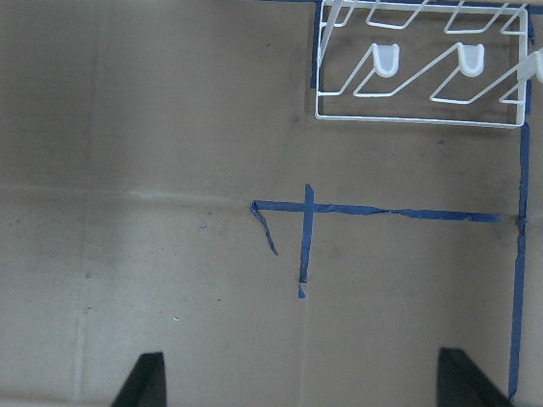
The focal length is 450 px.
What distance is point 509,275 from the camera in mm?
499

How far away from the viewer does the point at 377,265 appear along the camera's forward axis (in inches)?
19.72

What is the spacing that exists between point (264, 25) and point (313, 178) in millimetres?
182

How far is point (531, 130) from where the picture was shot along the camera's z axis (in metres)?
0.501

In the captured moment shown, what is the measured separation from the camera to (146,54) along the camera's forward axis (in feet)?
1.662

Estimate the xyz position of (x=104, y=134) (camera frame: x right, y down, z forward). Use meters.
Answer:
(-0.190, -0.079, 0.506)

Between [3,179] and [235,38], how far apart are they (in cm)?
30.9

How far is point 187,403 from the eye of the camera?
1.643 ft

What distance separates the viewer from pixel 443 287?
1.640ft

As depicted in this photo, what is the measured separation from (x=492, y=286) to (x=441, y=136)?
176mm

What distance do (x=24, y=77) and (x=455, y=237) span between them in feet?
1.709

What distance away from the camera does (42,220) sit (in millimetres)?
505

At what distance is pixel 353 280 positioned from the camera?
19.72 inches

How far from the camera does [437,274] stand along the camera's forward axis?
1.641 ft

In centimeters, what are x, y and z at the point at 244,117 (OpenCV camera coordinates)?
(-3.1, -9.7, 50.5)

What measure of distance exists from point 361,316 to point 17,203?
1.340 feet

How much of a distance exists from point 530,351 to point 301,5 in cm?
46.3

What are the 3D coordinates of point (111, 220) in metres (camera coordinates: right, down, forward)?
(-0.181, 0.020, 0.504)
